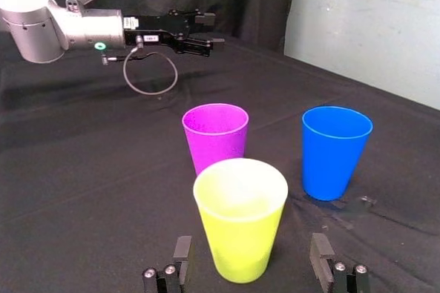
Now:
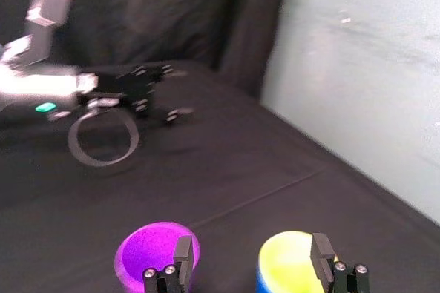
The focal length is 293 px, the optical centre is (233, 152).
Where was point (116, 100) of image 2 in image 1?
[157, 37]
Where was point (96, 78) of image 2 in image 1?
[137, 20]
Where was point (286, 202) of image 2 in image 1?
hidden
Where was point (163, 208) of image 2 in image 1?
hidden
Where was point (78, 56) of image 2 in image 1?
hidden
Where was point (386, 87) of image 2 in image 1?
[406, 23]
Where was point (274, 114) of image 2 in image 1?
[298, 60]
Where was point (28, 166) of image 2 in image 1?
[88, 109]
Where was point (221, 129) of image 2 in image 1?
[249, 74]
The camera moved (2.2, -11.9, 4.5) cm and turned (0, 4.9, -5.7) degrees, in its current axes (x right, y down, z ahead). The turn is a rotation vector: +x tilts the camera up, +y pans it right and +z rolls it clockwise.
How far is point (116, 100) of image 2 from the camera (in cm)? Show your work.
Match in image 1: (157, 37)
Lens distortion: small
Corrected for the turn = (157, 37) rotated by (0, -4.9, 5.7) degrees = (142, 26)
Shift in y = 26 - 100 = -74 px
Pixels from centre = 26 - 152 = -126 px
Depth = (focal length * move down - pixels from centre * move ahead) / shift = (293 * (-11.9) - (-126) * 4.5) / (-74) = (-3486.7 - (-567)) / (-74) = -2919.7 / (-74) = 39.5 cm
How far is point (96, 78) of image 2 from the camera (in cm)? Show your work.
Match in image 1: (137, 20)
Lens distortion: small
Corrected for the turn = (137, 20) rotated by (0, -4.9, 5.7) degrees = (123, 6)
Shift in y = 6 - 78 = -72 px
Pixels from centre = 6 - 152 = -146 px
Depth = (focal length * move down - pixels from centre * move ahead) / shift = (293 * (-11.9) - (-146) * 4.5) / (-72) = (-3486.7 - (-657)) / (-72) = -2829.7 / (-72) = 39.3 cm
